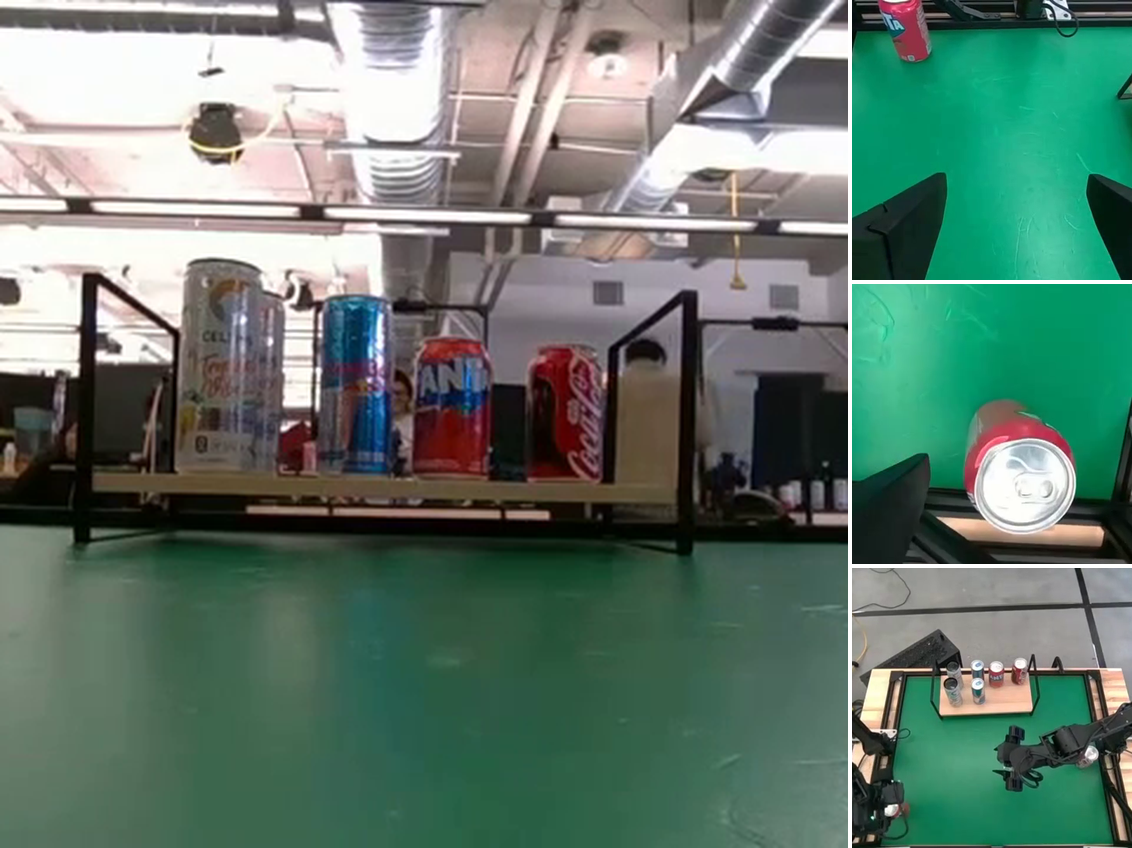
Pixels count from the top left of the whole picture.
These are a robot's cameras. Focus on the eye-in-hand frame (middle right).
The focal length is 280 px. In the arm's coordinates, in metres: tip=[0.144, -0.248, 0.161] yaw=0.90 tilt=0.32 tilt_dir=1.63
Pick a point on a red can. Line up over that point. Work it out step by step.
Red can: pixel (1020, 471)
Spot straight below the gripper: (1019, 451)
Offset right in the picture: about 0.000 m
Offset up in the picture: about -0.009 m
Picture right, in the arm's axes = (cos(yaw), sin(yaw)) = (cos(0.90), sin(0.90)) = (0.622, 0.783)
Picture up, in the arm's axes = (-sin(yaw), cos(yaw)) = (-0.783, 0.622)
Move = offset right * picture right + offset up * picture up = 0.000 * (0.622, 0.783) + (-0.009) * (-0.783, 0.622) = (0.007, -0.006) m
Target = tip + move = (0.144, -0.248) + (0.007, -0.006) = (0.151, -0.254) m
Distance to move = sqrt(0.007^2 + (-0.006)^2) = 0.009 m
Lined up before the move (within 0.02 m)? 0.009 < 0.02, so yes
